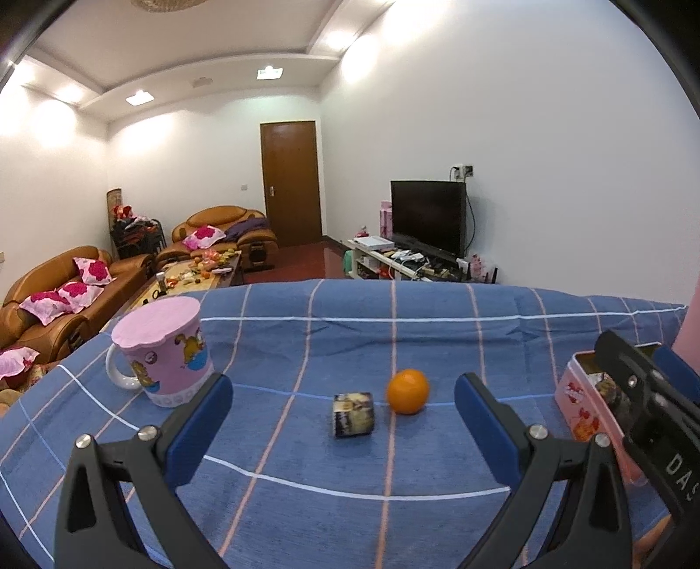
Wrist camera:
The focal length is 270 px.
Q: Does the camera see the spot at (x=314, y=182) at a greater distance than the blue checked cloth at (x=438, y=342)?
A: yes
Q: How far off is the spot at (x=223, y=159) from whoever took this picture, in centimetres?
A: 344.4 centimetres
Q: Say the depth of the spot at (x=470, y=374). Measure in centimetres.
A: 10.1 centimetres
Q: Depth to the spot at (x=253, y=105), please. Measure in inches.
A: 128.9 inches
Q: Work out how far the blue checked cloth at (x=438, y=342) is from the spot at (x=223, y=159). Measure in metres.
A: 4.323 metres
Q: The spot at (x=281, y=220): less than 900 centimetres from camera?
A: yes
